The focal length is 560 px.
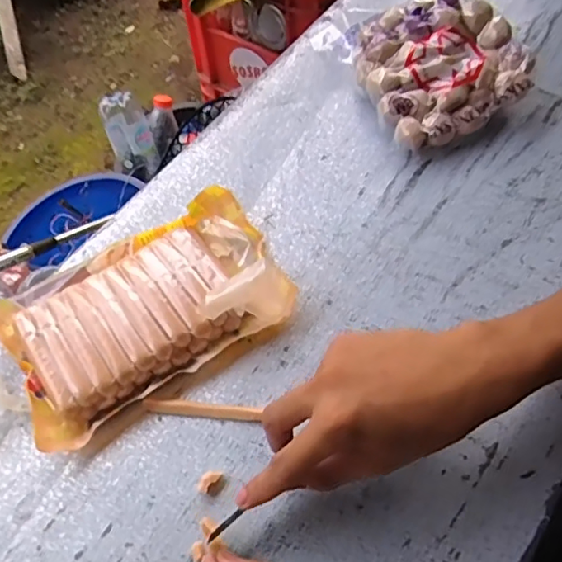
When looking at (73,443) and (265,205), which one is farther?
(265,205)

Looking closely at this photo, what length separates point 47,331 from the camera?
423 mm

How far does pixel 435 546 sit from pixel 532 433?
101mm

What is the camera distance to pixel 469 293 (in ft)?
1.443

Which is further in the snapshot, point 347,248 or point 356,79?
point 356,79

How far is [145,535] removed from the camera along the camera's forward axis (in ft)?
1.204

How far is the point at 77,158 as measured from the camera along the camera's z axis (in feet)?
6.056

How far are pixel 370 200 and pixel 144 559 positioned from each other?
32.8 cm

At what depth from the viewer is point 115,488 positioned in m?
0.384

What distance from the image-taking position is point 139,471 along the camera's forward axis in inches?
15.30

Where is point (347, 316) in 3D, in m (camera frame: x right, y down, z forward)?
(0.052, 0.027, 0.437)

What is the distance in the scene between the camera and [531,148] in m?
0.514

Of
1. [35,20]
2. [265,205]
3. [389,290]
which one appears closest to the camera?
[389,290]

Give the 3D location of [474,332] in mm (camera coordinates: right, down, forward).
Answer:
(115, 30, 333)

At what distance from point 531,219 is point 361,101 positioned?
7.93 inches

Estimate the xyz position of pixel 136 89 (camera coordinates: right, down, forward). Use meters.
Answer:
(-0.511, -0.681, 1.980)

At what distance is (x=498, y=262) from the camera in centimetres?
45.4

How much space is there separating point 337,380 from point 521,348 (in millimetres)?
109

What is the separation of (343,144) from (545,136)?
0.621 ft

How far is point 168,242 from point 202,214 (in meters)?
0.045

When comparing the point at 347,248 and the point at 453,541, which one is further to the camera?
the point at 347,248

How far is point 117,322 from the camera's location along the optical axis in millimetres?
422

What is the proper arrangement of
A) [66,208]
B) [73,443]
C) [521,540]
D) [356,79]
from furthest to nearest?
[66,208]
[356,79]
[73,443]
[521,540]
